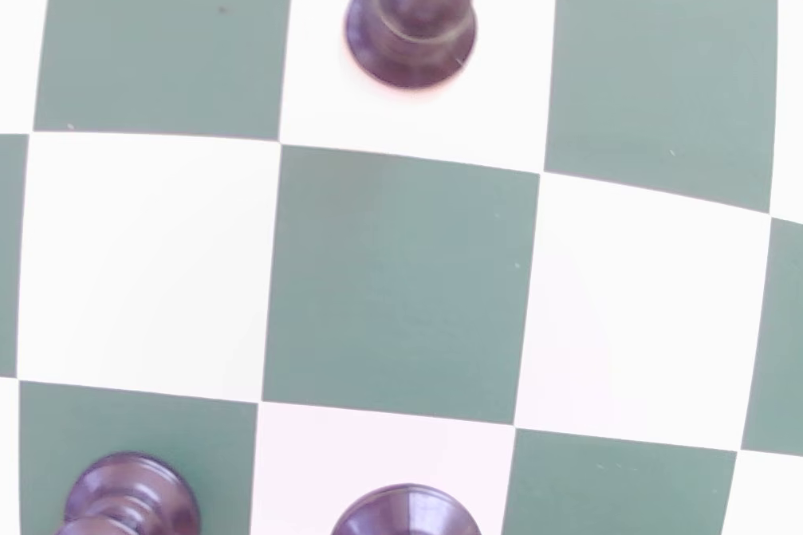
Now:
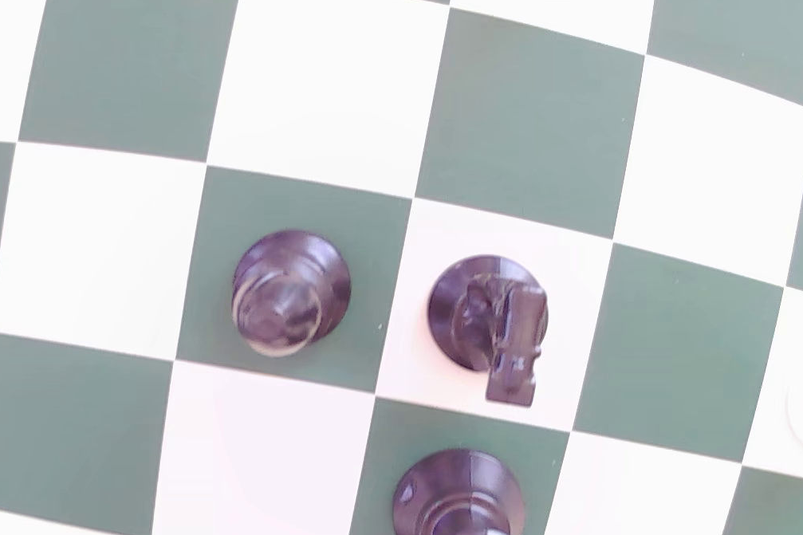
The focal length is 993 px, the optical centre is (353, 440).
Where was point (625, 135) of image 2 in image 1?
[523, 291]
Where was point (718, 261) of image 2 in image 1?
[651, 431]
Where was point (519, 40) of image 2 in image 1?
[376, 183]
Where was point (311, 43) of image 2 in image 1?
[120, 220]
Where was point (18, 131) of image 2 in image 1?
out of view
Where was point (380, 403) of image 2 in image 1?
out of view
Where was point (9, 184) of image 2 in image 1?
out of view
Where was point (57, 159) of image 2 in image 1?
out of view
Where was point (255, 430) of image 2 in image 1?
out of view
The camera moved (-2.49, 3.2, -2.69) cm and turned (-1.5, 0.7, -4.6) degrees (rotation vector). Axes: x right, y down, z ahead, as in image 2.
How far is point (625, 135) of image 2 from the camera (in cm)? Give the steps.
In image 1: (523, 291)
Lens distortion: too large to triangulate
Depth ~ 16.5 cm
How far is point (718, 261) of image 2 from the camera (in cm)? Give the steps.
In image 1: (651, 431)
Lens distortion: too large to triangulate
Depth ~ 17.1 cm
